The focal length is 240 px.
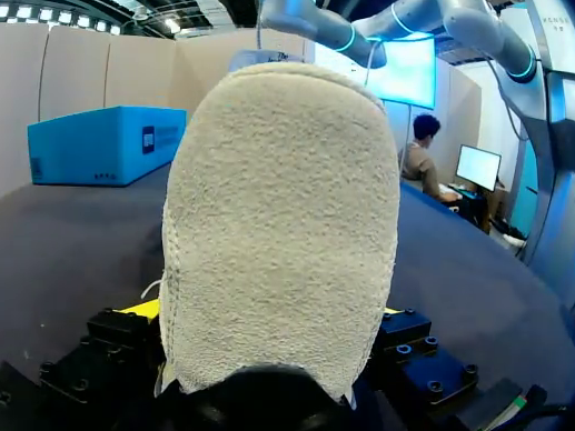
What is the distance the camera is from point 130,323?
5.8 cm

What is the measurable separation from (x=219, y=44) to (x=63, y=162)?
7.805 ft

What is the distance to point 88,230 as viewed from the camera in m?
0.190

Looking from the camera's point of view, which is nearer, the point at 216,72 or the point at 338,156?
the point at 338,156

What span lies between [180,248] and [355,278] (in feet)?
0.143

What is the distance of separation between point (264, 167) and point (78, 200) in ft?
1.231

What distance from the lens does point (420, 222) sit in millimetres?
330

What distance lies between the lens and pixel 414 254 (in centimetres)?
23.5

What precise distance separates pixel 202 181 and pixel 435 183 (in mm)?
1944

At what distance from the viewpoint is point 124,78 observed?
65.14 inches

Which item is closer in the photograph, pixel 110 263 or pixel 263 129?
pixel 263 129

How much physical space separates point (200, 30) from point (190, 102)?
3405mm

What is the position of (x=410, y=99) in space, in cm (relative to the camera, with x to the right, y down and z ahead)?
(98.1, -87.5, 147.9)

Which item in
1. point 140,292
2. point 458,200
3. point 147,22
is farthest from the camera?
point 147,22

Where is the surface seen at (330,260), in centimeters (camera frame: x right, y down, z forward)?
(1.0, 1.1, 5.5)

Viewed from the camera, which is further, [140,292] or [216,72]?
[216,72]

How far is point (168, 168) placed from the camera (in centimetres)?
47.7

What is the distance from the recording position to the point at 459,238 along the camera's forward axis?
29.1 cm

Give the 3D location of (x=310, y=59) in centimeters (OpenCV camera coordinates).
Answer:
(26.2, -146.8, 186.9)

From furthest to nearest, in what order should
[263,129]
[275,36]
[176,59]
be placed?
[176,59] → [275,36] → [263,129]

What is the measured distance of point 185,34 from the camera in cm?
378.2

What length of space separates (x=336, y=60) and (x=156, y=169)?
1.870 metres

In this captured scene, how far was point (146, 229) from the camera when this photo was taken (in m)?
0.217
